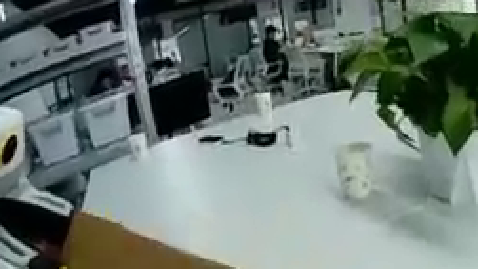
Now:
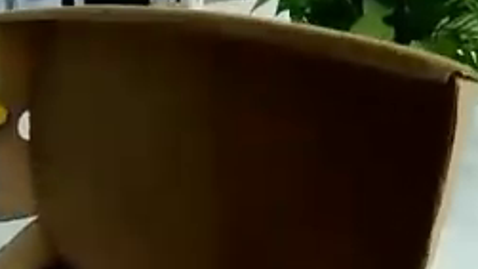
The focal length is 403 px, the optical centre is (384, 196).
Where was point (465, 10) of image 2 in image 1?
out of view
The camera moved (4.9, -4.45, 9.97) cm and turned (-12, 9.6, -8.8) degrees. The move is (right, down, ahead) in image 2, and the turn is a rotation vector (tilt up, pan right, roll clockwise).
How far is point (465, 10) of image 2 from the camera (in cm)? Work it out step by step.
In image 1: out of view, so can't triangulate
Depth ≈ 41.5 cm
